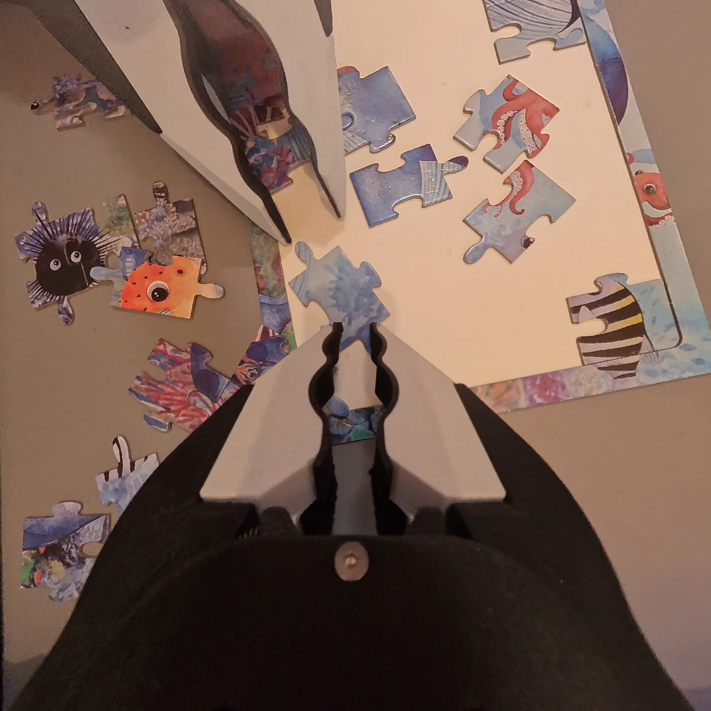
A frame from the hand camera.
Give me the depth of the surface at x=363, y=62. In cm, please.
The depth is 17.0 cm.
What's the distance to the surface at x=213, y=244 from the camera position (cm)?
The camera is 16.7 cm from the surface at x=213, y=244.
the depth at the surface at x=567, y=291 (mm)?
I'd estimate 152 mm.
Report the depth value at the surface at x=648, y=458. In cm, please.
The depth is 14.2 cm.
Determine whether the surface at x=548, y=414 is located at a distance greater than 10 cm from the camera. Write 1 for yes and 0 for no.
1
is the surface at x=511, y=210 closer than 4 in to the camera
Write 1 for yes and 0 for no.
0
